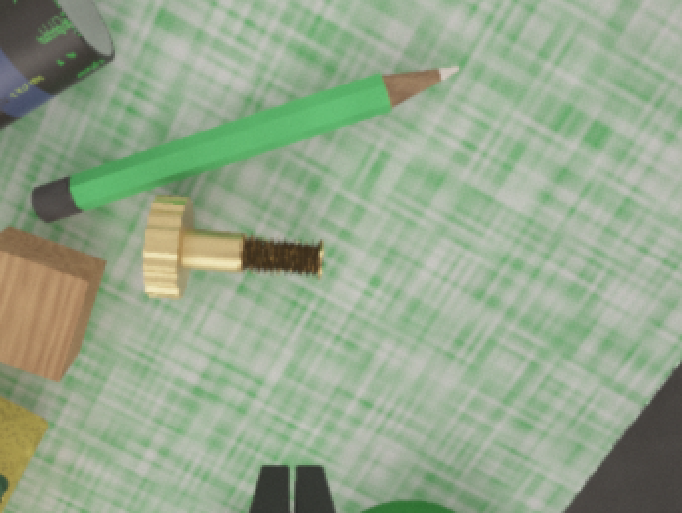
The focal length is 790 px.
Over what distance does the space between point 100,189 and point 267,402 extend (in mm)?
84

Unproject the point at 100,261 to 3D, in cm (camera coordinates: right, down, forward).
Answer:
(-7.2, 0.1, 23.0)

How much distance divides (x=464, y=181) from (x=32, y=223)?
127mm

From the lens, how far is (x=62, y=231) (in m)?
0.229

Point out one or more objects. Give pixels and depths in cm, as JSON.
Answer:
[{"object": "block", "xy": [30, 303], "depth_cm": 21.5}, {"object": "pencil", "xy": [231, 142], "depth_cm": 21.2}, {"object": "bolt", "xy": [211, 251], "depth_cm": 21.1}]

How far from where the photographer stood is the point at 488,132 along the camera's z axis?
22.3 centimetres

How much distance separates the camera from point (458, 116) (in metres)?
0.222

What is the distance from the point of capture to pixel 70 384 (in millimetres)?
244

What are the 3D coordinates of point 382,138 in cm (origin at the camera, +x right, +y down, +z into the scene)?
(1.2, -3.3, 22.3)

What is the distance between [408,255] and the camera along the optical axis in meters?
0.233

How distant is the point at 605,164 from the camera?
0.743ft

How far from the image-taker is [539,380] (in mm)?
246

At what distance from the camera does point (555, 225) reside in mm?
232
